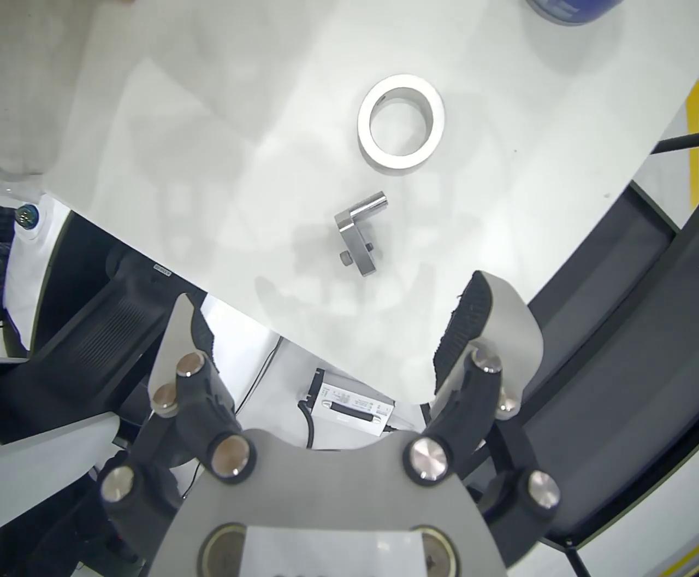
### If you measured straight from the spot at pixel x=282, y=260 to the small L-shaped metal bracket @ x=359, y=234 with a ruler, what would you get? A rough figure will do.
Straight-line distance, the spot at pixel x=282, y=260 to the small L-shaped metal bracket @ x=359, y=234: 6 centimetres.

### If you measured straight from the spot at pixel x=586, y=285 to the spot at pixel x=474, y=361 with a ruler, what would you get? A rough figure will do.
Straight-line distance, the spot at pixel x=586, y=285 to the spot at pixel x=474, y=361: 85 centimetres.

### If you measured straight from the spot at pixel x=536, y=122 to the spot at pixel x=529, y=478 with a ruler, what would you get? A rough figure will do.
Straight-line distance, the spot at pixel x=536, y=122 to the spot at pixel x=529, y=478: 18 centimetres.

### If you measured straight from the spot at pixel x=467, y=35 to the spot at pixel x=334, y=69 with a ruler, what would you get? A rough figure will do.
Straight-line distance, the spot at pixel x=467, y=35 to the spot at pixel x=334, y=69: 8 centimetres.

